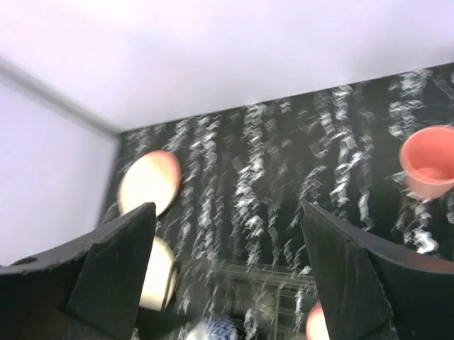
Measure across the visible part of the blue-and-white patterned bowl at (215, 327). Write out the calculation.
Actual span ~ 7.6 cm
Endpoints: (194, 327), (235, 327)
Span in the image = 235 - 194 = 41 px
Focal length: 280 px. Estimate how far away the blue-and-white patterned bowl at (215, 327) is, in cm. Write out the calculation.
Distance from the camera = focal length * actual span / span in the image = 280 * 7.6 / 41 = 51.9 cm
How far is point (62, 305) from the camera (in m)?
0.069
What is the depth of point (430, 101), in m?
0.534
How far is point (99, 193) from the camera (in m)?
0.895
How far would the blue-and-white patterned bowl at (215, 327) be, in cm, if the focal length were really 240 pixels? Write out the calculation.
Distance from the camera = focal length * actual span / span in the image = 240 * 7.6 / 41 = 44.5 cm
